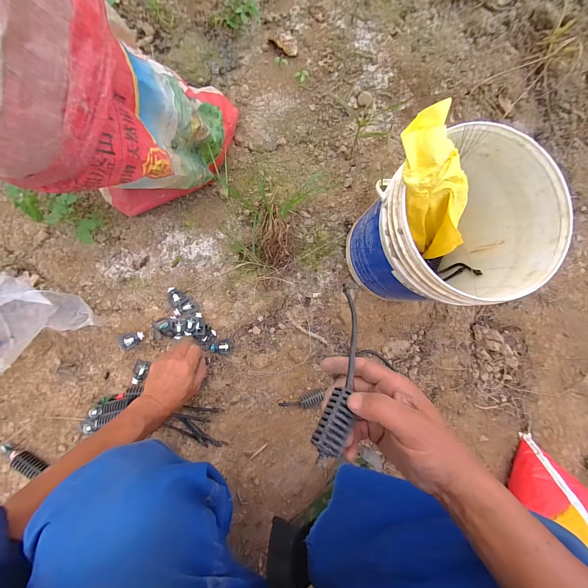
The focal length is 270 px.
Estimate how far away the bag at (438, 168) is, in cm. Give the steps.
Opposite edges: (426, 108), (444, 256)
Actual span ≈ 21.5 cm
Span in the image = √((444 - 426)² + (256 - 108)²) = 149 px
Depth = focal length × actual span / span in the image = 270 × 21.5 / 149 = 39.0 cm
